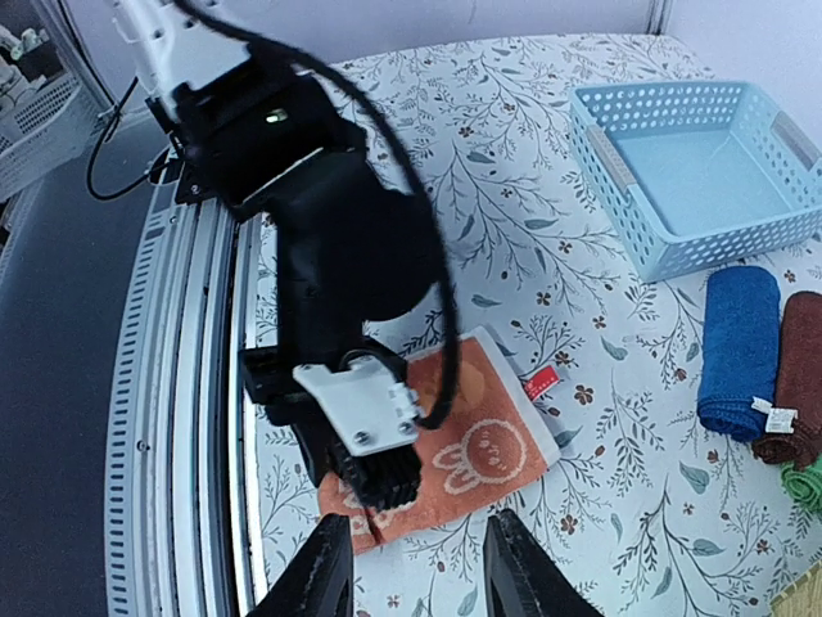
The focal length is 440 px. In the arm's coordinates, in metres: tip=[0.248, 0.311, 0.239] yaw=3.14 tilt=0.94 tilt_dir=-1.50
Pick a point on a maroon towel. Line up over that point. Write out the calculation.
Maroon towel: at (789, 391)
Where the gripper would land: (453, 525)
Offset right in the image: about 0.270 m
Offset up in the image: about 0.055 m
Image right, in the arm's axes = (cos(yaw), sin(yaw)) = (cos(3.14), sin(3.14)) = (-1.000, 0.002)
Image up, in the arm's axes = (-sin(yaw), cos(yaw)) = (-0.002, -1.000)
Move = offset right * image right + offset up * image up = 0.270 * (-1.000, 0.002) + 0.055 * (-0.002, -1.000) = (-0.270, -0.054) m
Target = tip + move = (0.248, 0.311) + (-0.270, -0.054) = (-0.022, 0.257) m
Distance to move = sqrt((-0.270)^2 + (-0.054)^2) = 0.275 m
Lined up to begin with (within 0.02 m)? 0.275 >= 0.02, so no
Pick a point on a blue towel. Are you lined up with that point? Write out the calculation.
Blue towel: at (740, 350)
Where the gripper would land: (453, 525)
Offset right in the image: about 0.239 m
Offset up in the image: about 0.098 m
Image right, in the arm's axes = (cos(yaw), sin(yaw)) = (cos(3.14), sin(3.14)) = (-1.000, 0.002)
Image up, in the arm's axes = (-sin(yaw), cos(yaw)) = (-0.002, -1.000)
Move = offset right * image right + offset up * image up = 0.239 * (-1.000, 0.002) + 0.098 * (-0.002, -1.000) = (-0.239, -0.098) m
Target = tip + move = (0.248, 0.311) + (-0.239, -0.098) = (0.009, 0.213) m
Distance to move = sqrt((-0.239)^2 + (-0.098)^2) = 0.258 m
Lined up (within 0.02 m)? 0.258 >= 0.02, so no
